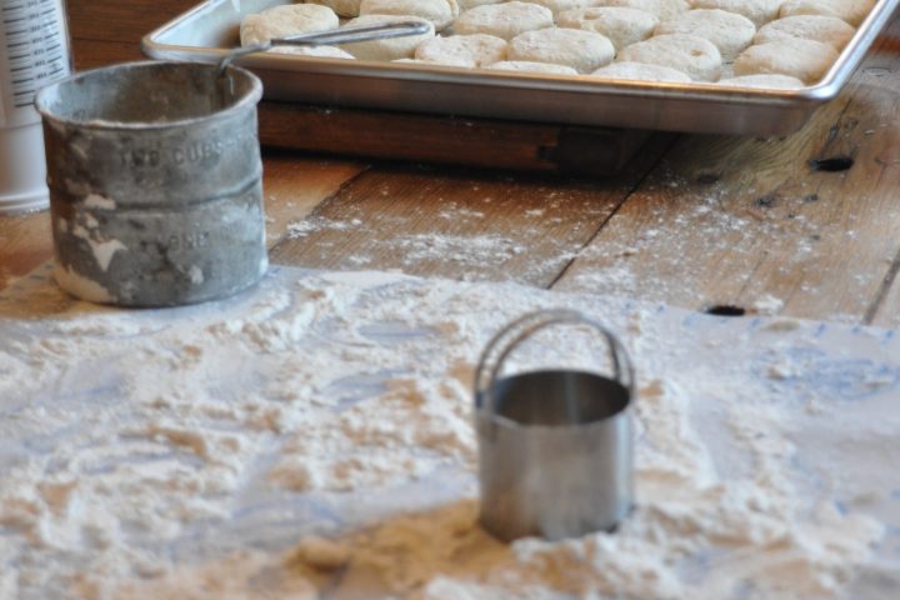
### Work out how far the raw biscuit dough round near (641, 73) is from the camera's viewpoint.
Estimated at 116.1 cm.

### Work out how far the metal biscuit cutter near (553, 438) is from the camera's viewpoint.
Estimated at 78.7 cm.

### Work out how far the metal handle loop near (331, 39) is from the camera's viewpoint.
Estimated at 107.0 cm.

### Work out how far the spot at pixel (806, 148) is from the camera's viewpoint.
Estimated at 119.0 cm.

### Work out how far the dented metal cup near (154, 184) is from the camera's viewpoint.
Estimated at 96.5 cm.

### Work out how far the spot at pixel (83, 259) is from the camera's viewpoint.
Estimated at 98.5 cm.

